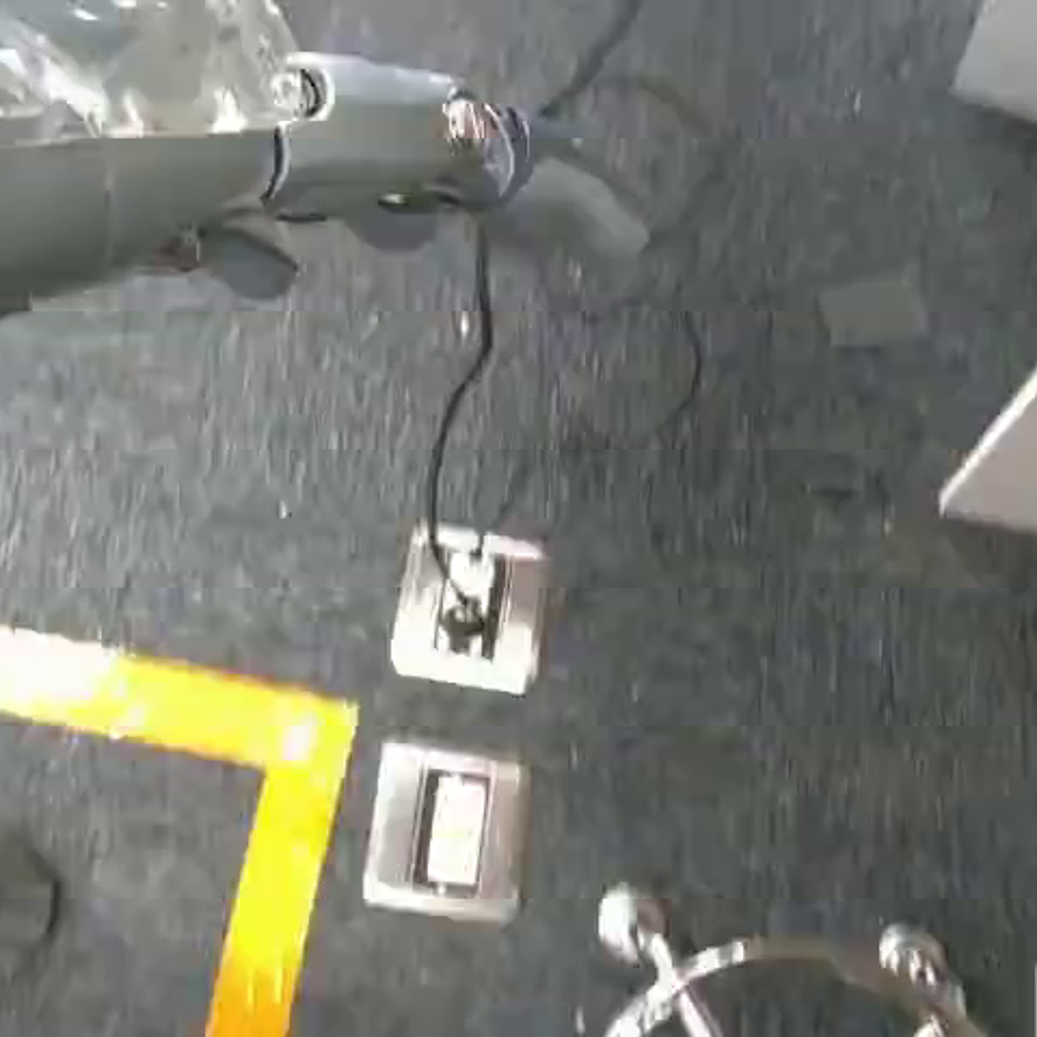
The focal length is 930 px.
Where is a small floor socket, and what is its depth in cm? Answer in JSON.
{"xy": [485, 657], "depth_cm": 83.1}
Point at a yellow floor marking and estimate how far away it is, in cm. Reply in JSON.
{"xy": [27, 675], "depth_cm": 74.8}
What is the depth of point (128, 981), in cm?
73.2
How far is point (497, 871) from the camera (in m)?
0.803
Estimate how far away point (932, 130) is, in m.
1.030
